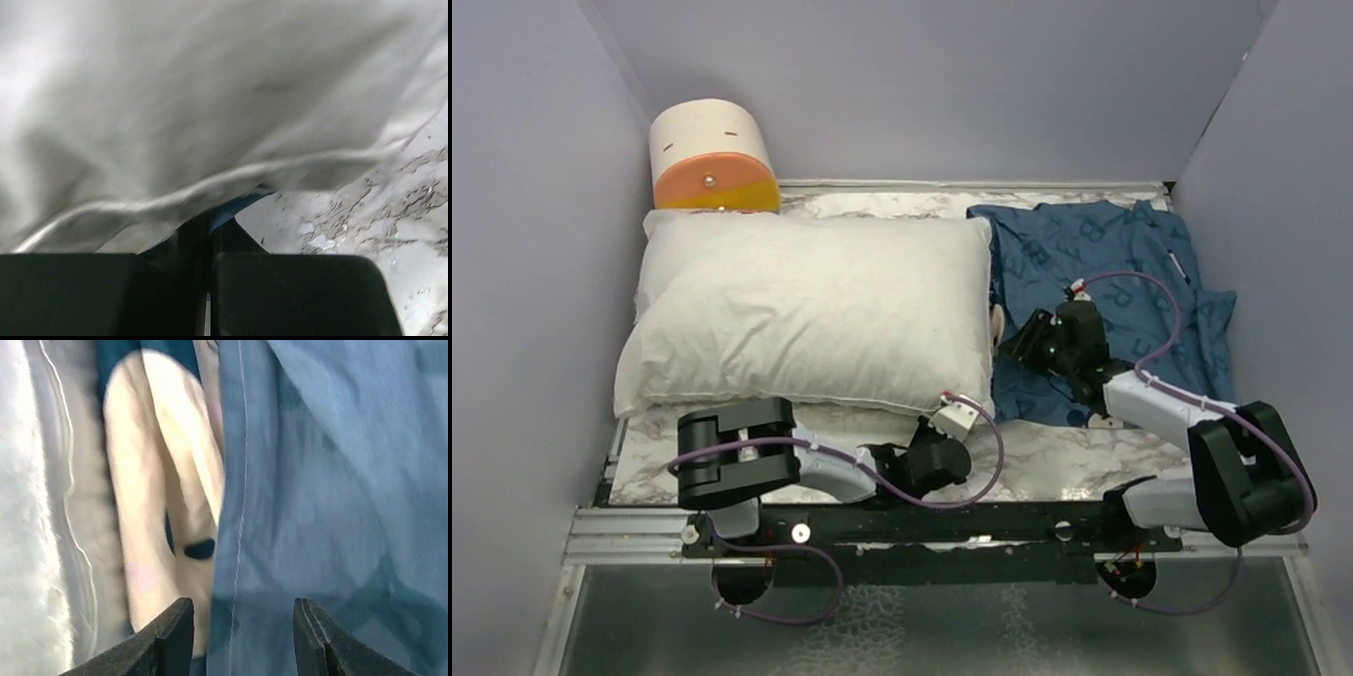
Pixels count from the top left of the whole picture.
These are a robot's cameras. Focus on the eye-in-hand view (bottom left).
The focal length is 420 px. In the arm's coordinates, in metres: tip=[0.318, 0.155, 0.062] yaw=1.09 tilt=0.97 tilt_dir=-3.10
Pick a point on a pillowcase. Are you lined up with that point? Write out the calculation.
Pillowcase: pixel (229, 563)
Where the gripper would land if lowered straight down: (246, 605)
Gap right in the picture ~ -0.005 m
Gap up in the picture ~ 0.016 m
Picture right, in the arm's axes = (cos(yaw), sin(yaw)) = (cos(1.09), sin(1.09)) = (0.462, 0.887)
Picture up, in the arm's axes = (-sin(yaw), cos(yaw)) = (-0.887, 0.462)
Move = gap right * picture right + gap up * picture up = -0.005 * (0.462, 0.887) + 0.016 * (-0.887, 0.462) = (-0.017, 0.003) m
Target = tip + move = (0.318, 0.155) + (-0.017, 0.003) = (0.301, 0.158) m
Length of the move = sqrt((-0.017)**2 + 0.003**2) = 0.017 m
Lined up (within 0.02 m)? 0.017 < 0.02, so yes
